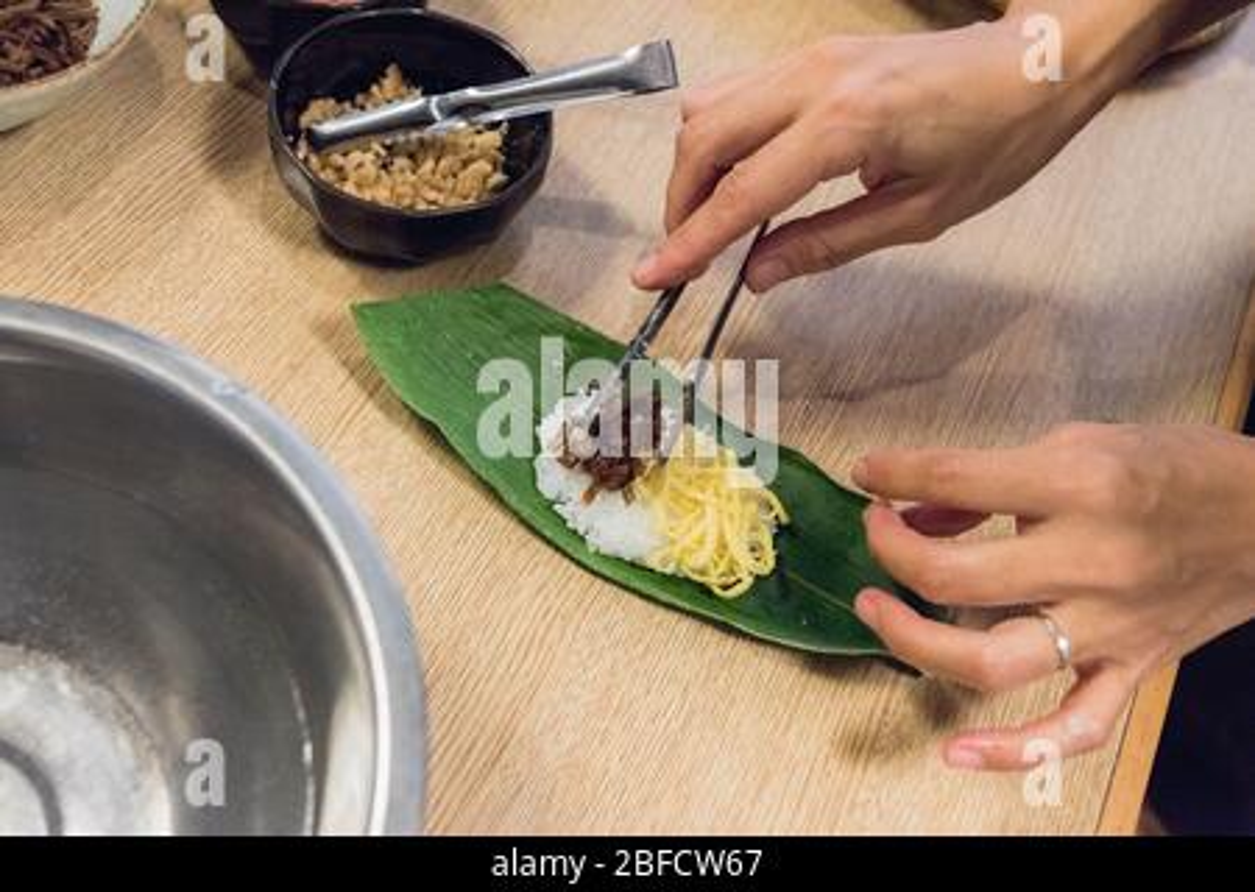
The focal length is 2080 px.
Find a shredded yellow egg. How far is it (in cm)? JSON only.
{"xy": [712, 517], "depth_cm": 70.2}
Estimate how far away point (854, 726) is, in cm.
69.0
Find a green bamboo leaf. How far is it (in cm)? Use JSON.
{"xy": [517, 330], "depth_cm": 75.5}
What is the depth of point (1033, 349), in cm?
79.8
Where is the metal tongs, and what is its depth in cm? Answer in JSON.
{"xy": [506, 98], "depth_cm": 75.4}
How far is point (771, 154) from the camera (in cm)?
70.2
